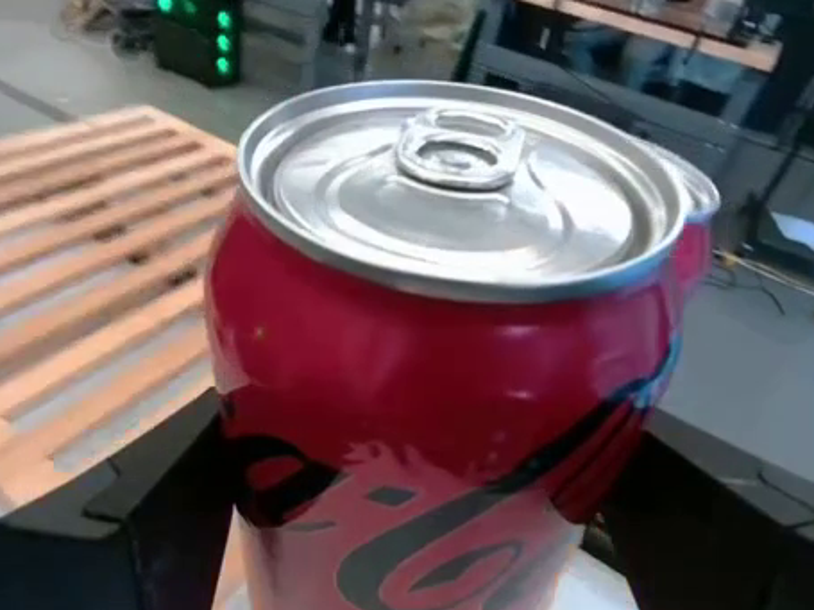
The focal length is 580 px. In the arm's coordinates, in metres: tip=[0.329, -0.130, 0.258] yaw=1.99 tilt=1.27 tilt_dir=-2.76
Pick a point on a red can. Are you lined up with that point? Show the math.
Red can: pixel (449, 358)
Where the gripper would land if lowered vertically: (422, 420)
Offset right in the image ≈ -0.005 m (measured parallel to the ground, though from here the point appears right of the landing spot)
Offset up in the image ≈ -0.026 m (measured parallel to the ground, though from here the point appears above the landing spot)
Image right, in the arm's axes = (cos(yaw), sin(yaw)) = (cos(1.99), sin(1.99)) = (-0.407, 0.913)
Image up, in the arm's axes = (-sin(yaw), cos(yaw)) = (-0.913, -0.407)
Move = offset right × image right + offset up × image up = -0.005 × (-0.407, 0.913) + (-0.026) × (-0.913, -0.407) = (0.026, 0.006) m
Goal = tip + move = (0.329, -0.130) + (0.026, 0.006) = (0.355, -0.124) m
Length of the move = √(0.026² + 0.006²) = 0.027 m
Lined up (within 0.02 m)? 0.027 ≥ 0.02, so no
